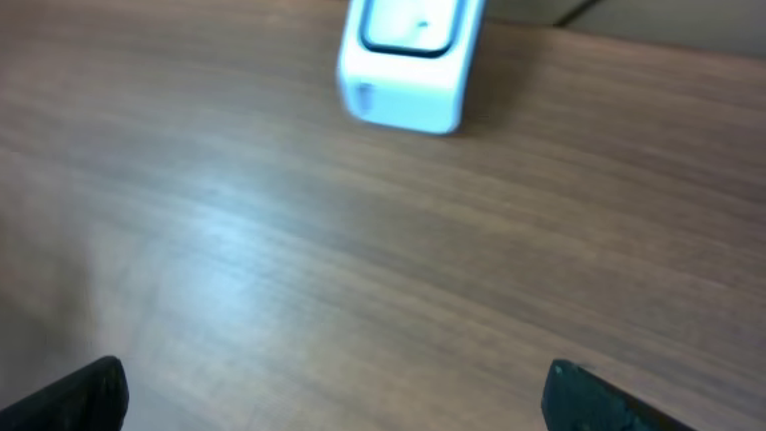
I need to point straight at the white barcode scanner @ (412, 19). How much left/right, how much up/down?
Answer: Translate 5.1 centimeters right and 7.4 centimeters up.
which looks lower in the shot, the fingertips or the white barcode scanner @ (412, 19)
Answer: In the shot, the fingertips appear lower than the white barcode scanner @ (412, 19).
